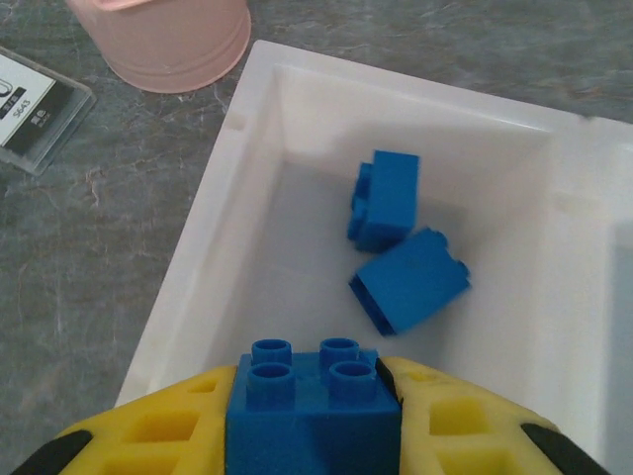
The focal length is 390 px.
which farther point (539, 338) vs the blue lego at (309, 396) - point (539, 338)
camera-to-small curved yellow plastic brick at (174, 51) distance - no small curved yellow plastic brick in view
